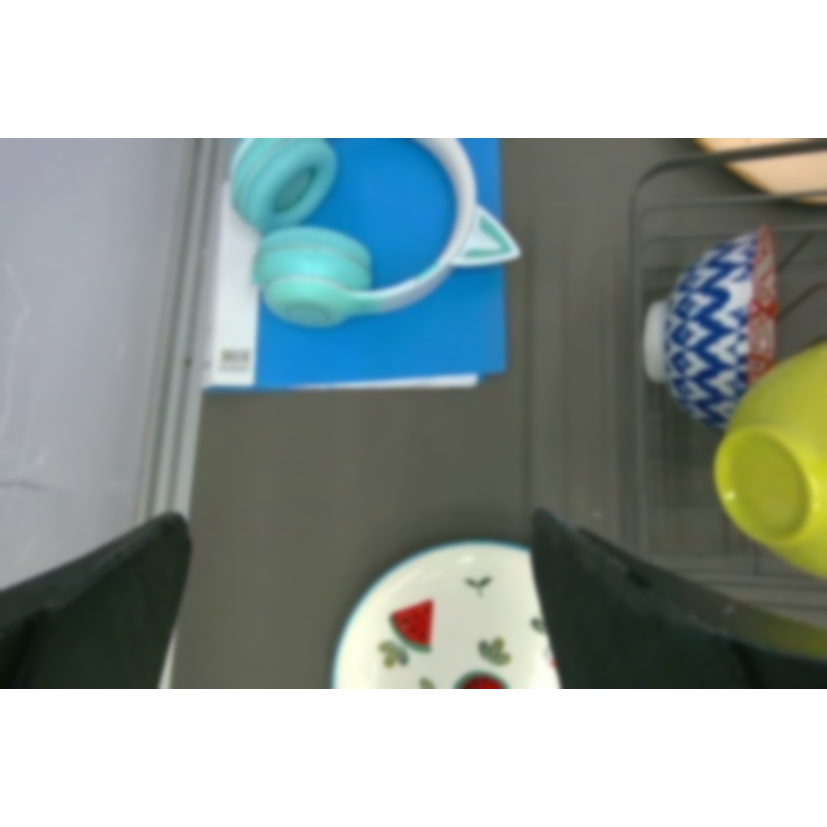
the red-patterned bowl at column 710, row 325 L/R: right
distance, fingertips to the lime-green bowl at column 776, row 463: 7.6 inches
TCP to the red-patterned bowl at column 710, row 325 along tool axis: 6.2 inches
